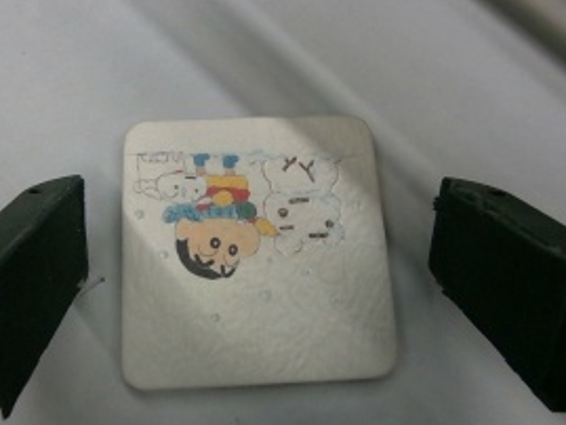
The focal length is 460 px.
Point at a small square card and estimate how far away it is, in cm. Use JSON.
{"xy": [257, 253], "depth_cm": 10.0}
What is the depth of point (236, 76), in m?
0.117
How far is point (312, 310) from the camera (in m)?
0.098
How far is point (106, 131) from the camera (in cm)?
11.2
